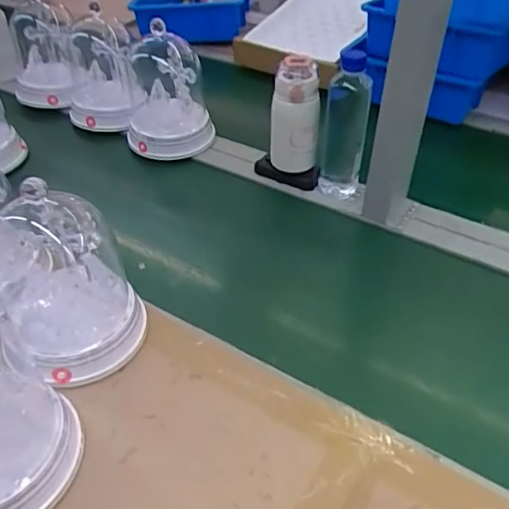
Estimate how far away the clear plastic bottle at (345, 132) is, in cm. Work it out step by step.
Edges: (355, 48), (339, 198)
True size ≈ 21.8 cm
Apparent size = √((355 − 339)² + (198 − 48)²) = 151 px
Focal length ≈ 520 px
Distance = focal length × true size ÷ apparent size = 520 × 21.8 ÷ 151 = 75.1 cm
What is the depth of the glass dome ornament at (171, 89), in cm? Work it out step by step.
Edges: (159, 17), (159, 161)
True size ≈ 24.1 cm
Apparent size = 161 − 17 = 144 px
Distance = focal length × true size ÷ apparent size = 520 × 24.1 ÷ 144 = 87.0 cm
